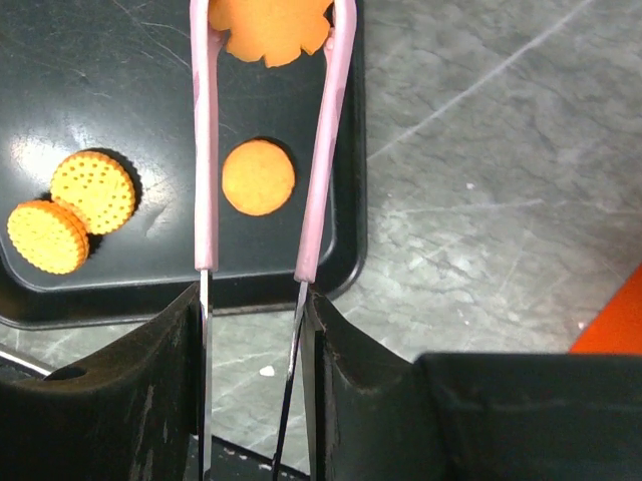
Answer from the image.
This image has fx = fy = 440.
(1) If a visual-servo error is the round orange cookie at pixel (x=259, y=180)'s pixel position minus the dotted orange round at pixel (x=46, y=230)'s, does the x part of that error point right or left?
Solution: right
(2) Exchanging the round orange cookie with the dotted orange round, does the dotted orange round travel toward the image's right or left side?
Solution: right
